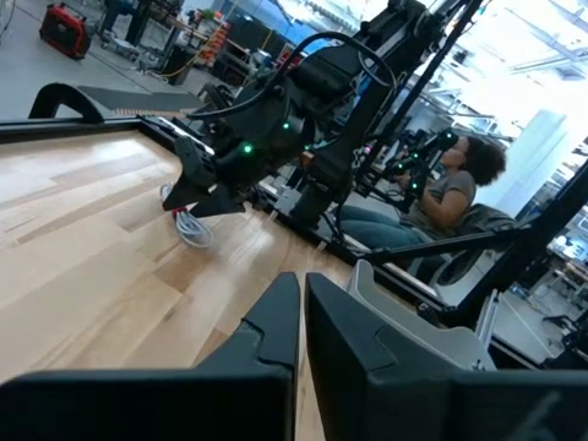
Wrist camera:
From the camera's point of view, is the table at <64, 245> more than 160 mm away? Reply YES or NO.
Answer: YES
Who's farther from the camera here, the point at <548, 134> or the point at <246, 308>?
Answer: the point at <548, 134>
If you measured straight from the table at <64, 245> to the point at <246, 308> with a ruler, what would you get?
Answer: 200 mm
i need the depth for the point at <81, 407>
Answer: 34 mm
